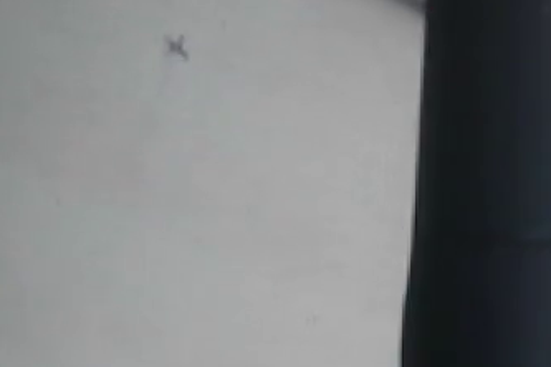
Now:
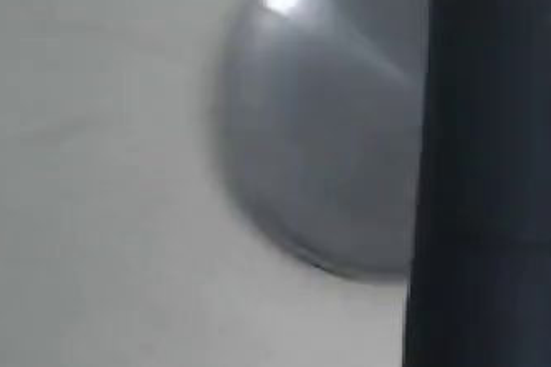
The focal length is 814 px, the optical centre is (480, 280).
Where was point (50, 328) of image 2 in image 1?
out of view
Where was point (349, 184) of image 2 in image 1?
out of view
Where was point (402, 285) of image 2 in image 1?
out of view
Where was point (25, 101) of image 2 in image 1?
out of view
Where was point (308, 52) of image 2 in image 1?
out of view
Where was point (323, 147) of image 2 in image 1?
out of view
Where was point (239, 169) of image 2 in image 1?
out of view
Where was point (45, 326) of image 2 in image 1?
out of view
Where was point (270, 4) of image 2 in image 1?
out of view
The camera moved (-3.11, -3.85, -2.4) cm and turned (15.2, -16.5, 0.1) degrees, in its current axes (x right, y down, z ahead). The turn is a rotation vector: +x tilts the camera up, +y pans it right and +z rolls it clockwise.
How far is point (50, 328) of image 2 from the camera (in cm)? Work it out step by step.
Match in image 1: out of view, so can't triangulate
Estimated depth ≈ 43.7 cm
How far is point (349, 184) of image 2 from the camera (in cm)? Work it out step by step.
Match in image 1: out of view, so can't triangulate
Estimated depth ≈ 39.6 cm
